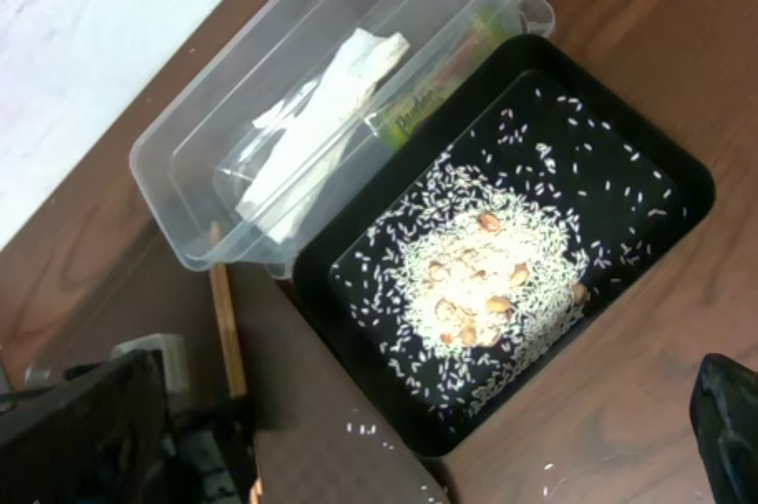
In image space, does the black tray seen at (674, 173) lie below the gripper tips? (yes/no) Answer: no
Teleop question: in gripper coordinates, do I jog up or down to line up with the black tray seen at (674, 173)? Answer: down
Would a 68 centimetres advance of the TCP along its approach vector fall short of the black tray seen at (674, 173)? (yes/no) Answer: no
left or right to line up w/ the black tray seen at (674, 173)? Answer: right
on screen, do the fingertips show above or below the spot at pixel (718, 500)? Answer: above
